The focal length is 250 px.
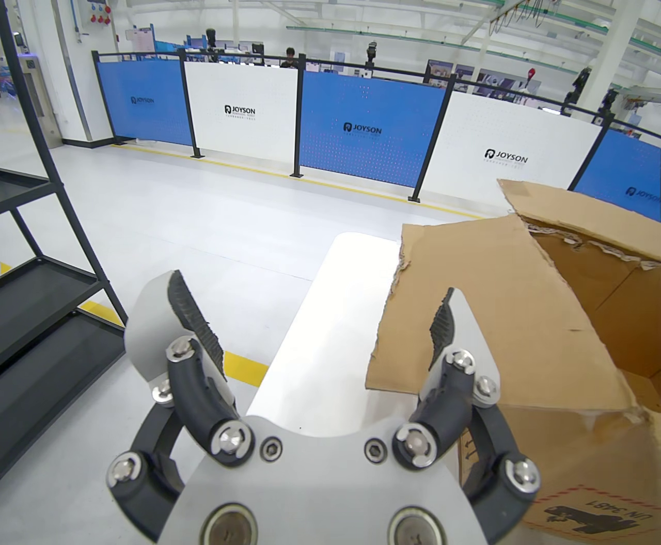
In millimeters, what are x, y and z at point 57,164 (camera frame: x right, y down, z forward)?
(-2999, -1315, 2559)

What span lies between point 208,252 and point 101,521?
4.306 feet

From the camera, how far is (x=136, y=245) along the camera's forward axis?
5.105ft

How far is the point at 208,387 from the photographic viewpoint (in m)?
0.073

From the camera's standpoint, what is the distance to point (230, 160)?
3.175 meters

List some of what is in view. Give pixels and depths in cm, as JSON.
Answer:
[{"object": "box", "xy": [491, 309], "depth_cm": 17.4}]

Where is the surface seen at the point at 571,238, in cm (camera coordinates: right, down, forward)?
(27.0, -4.5, 24.9)

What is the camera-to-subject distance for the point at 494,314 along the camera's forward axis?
169 millimetres

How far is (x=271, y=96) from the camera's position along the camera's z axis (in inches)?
103.75

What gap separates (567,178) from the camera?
2.309 meters

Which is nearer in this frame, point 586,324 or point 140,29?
point 586,324

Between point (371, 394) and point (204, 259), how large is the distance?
151.0 centimetres

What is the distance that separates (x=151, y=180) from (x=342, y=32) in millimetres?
3669

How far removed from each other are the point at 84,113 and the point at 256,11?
3.020 meters

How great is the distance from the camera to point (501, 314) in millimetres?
164

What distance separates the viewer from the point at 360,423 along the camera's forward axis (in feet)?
0.737

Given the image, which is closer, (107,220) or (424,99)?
(107,220)
